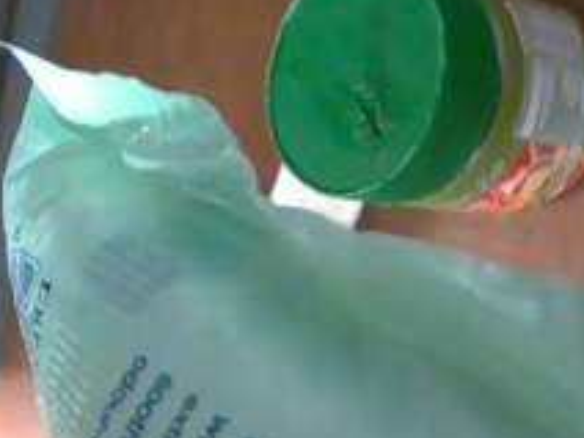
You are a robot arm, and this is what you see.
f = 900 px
Question: How far does the spot at pixel (566,50) sit from the spot at pixel (12,342)? Answer in inches. Digits only.
Answer: 17.0

Question: The spot at pixel (367,194) vs the spot at pixel (12,342): is the first one nearer the camera? True or false?
Answer: true

Question: Find the depth of the spot at pixel (4,384). Answer in inches. Digits only.
Answer: 23.1

Question: Estimate the real-world distance between the spot at pixel (4,384) and the spot at pixel (367,194). Answer in inches. Digits only.
Answer: 16.7

